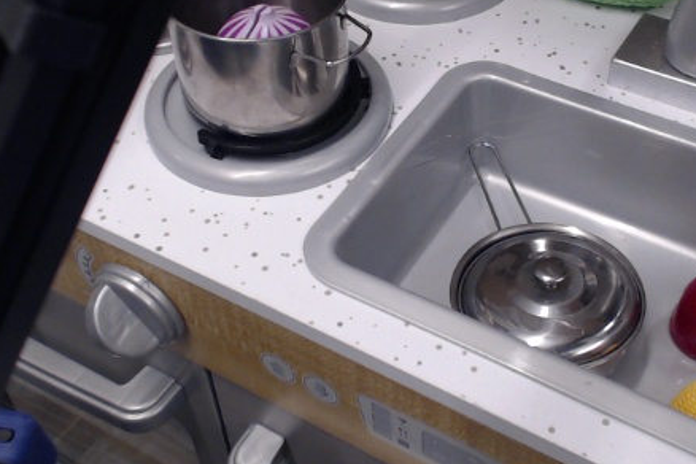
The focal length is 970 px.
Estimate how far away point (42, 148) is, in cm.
16.1
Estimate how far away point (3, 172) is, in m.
0.159
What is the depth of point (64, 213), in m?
0.171
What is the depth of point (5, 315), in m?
0.175
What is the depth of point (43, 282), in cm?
17.7
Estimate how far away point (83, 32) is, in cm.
15.4
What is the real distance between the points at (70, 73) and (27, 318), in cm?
5.1
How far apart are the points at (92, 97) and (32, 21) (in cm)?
1.6
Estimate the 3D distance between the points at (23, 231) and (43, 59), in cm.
3.3
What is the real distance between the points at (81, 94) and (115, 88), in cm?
0.6
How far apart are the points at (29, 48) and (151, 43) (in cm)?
2.0
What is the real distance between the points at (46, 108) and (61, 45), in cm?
1.1
